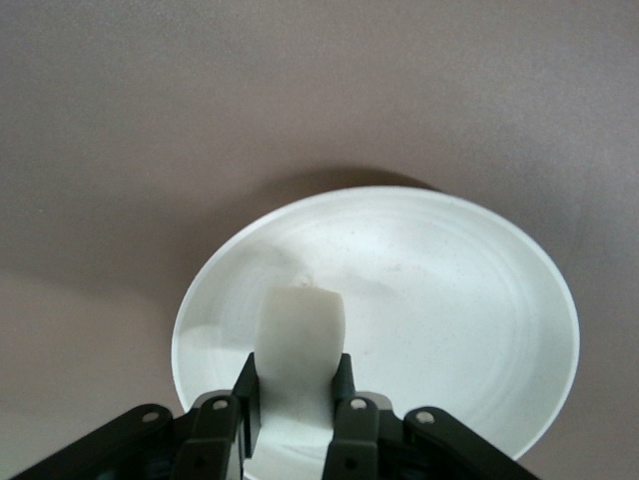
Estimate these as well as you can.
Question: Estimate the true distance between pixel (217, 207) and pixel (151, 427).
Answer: 10.6 cm

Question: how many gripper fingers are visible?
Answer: Two gripper fingers are visible.

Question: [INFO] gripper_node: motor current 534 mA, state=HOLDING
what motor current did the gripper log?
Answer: The gripper logged a motor current of 534 mA.

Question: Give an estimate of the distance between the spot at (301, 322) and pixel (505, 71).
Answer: 13.3 cm

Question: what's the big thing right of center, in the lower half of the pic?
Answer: a white plate or shallow dish

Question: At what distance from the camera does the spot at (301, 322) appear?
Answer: 14.4 cm

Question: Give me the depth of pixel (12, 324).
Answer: 21.4 cm

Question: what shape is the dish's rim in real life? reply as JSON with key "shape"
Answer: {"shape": "round"}

